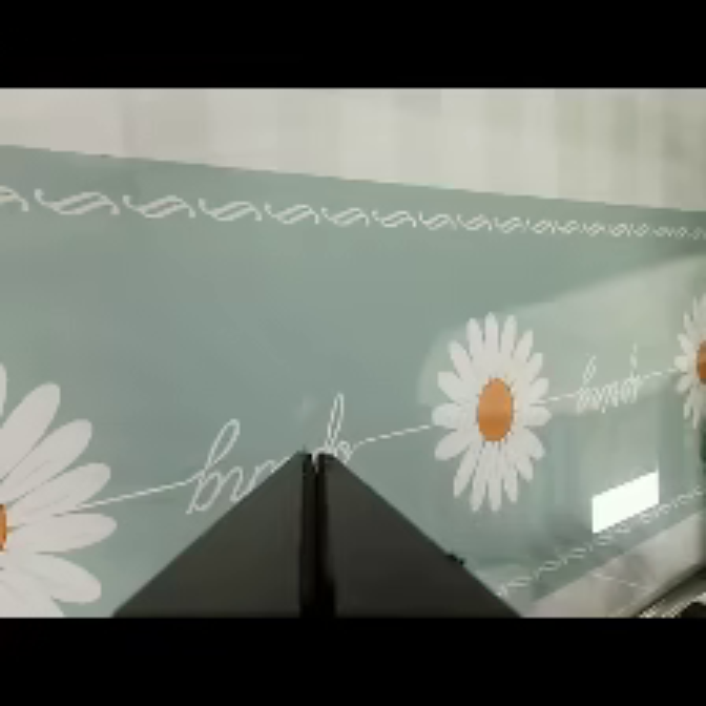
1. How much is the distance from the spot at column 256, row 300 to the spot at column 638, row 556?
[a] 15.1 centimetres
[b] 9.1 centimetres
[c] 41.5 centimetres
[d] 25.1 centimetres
[c] 41.5 centimetres
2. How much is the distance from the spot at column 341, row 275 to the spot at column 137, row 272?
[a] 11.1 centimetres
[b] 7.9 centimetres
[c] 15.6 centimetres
[a] 11.1 centimetres
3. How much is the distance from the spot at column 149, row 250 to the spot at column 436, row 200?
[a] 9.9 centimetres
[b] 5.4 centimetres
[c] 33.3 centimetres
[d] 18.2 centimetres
[d] 18.2 centimetres
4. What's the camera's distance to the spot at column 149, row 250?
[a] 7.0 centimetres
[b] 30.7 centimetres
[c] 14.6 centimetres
[b] 30.7 centimetres
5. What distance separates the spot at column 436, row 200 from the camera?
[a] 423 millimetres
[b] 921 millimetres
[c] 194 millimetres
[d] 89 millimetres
[a] 423 millimetres
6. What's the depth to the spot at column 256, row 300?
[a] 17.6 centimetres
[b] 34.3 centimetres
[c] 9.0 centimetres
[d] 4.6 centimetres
[b] 34.3 centimetres
